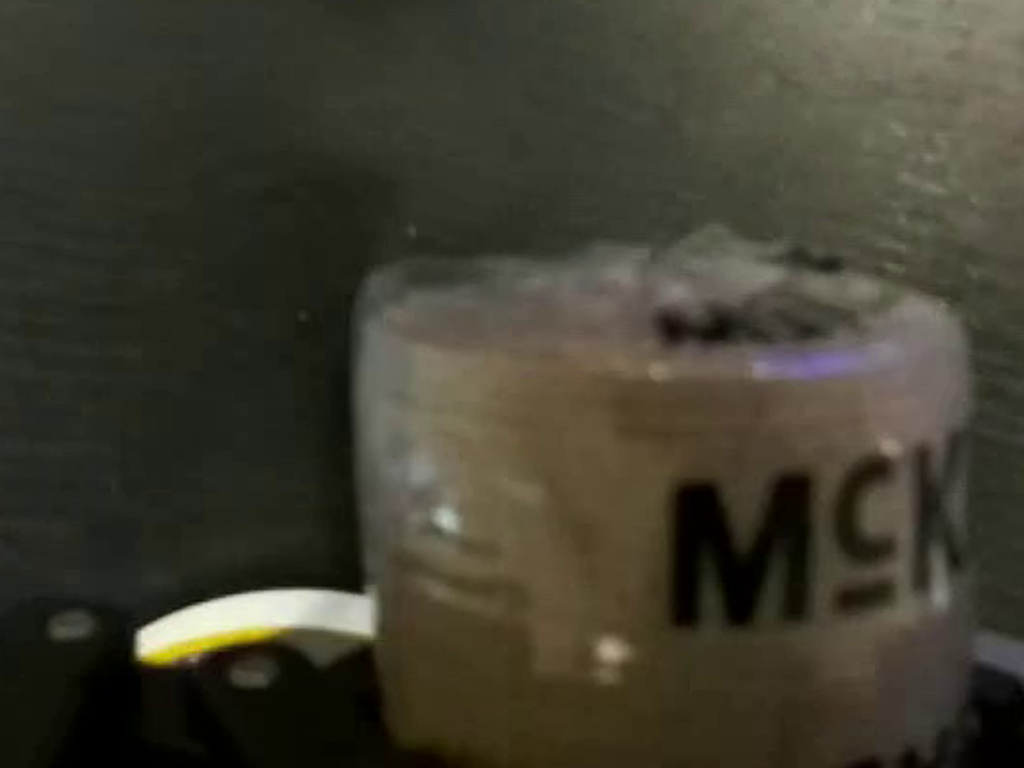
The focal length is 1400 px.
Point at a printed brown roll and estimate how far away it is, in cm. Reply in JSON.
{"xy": [669, 421], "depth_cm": 11.6}
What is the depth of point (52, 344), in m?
0.230
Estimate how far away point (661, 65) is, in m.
0.211
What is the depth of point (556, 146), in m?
0.216
